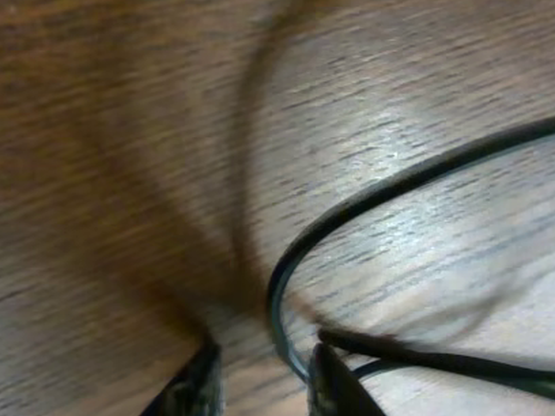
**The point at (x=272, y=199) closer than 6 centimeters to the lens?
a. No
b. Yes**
a

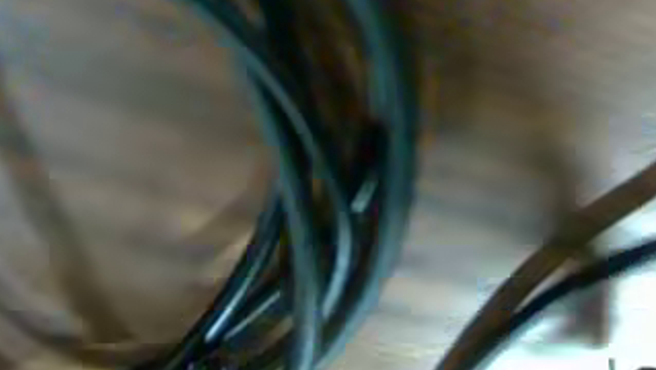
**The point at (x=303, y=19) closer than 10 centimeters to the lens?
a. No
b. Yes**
b

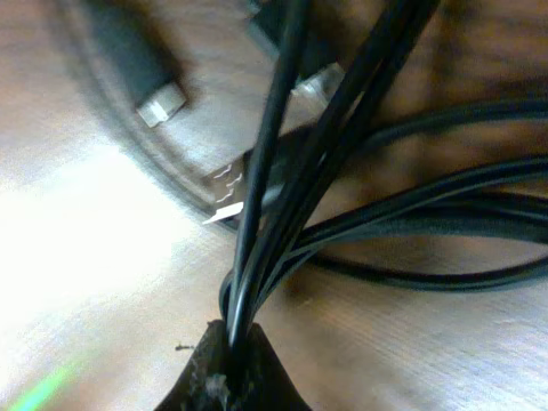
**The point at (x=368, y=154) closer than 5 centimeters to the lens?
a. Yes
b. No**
b

